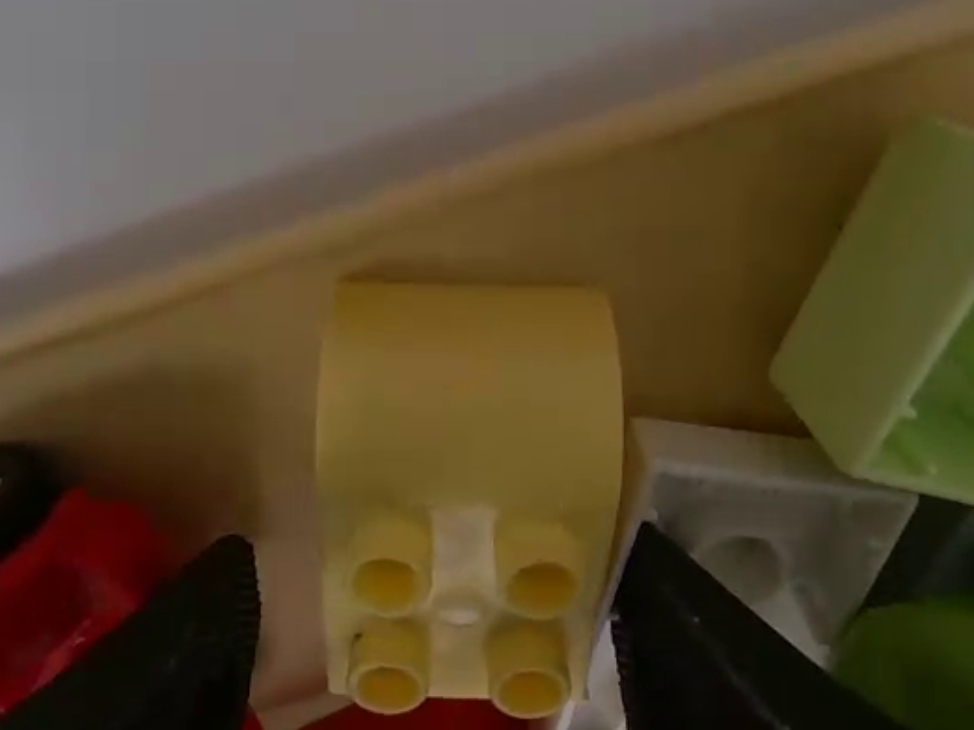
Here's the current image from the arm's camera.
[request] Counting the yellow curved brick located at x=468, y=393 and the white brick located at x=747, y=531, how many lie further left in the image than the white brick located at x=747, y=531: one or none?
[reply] one
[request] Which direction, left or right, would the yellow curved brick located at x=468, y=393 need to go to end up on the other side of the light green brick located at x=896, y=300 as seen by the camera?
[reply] right
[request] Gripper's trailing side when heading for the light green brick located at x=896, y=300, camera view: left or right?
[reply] left
